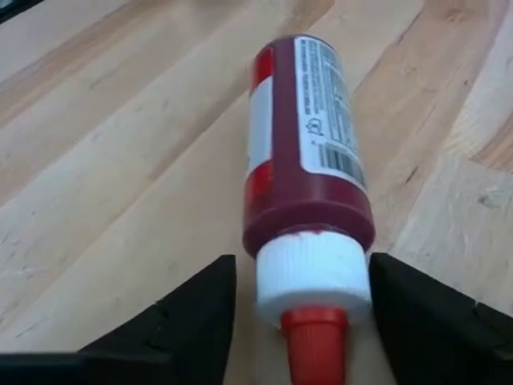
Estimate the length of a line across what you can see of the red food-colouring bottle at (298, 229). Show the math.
Real size ≈ 3.1 cm
Edges: (245, 227), (374, 233)
Size in the image = √((374 − 245)² + (233 − 227)²) = 129 px
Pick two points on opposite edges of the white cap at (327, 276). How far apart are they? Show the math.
Real size ≈ 2.5 cm
Edges: (257, 281), (369, 274)
Size in the image = √((369 − 257)² + (281 − 274)²) = 112 px
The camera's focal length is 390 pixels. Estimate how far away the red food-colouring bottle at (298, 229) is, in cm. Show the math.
Distance = focal length × real size ÷ size in the image = 390 × 3.1 ÷ 129 = 9.4 cm
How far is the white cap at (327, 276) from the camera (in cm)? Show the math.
Distance = focal length × real size ÷ size in the image = 390 × 2.5 ÷ 112 = 8.7 cm
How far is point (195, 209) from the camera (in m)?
0.14
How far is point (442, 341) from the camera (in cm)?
7.1
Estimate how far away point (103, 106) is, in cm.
17.7
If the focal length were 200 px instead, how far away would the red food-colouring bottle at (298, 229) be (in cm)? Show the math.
Distance = focal length × real size ÷ size in the image = 200 × 3.1 ÷ 129 = 4.8 cm
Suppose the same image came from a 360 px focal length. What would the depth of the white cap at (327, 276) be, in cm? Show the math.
Distance = focal length × real size ÷ size in the image = 360 × 2.5 ÷ 112 = 8.0 cm
